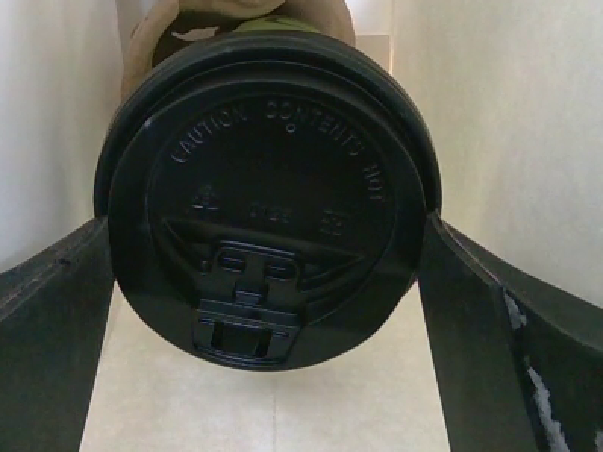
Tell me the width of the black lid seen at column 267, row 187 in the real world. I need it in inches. 3.2 in
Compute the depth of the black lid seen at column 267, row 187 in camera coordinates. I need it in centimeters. 14.0 cm
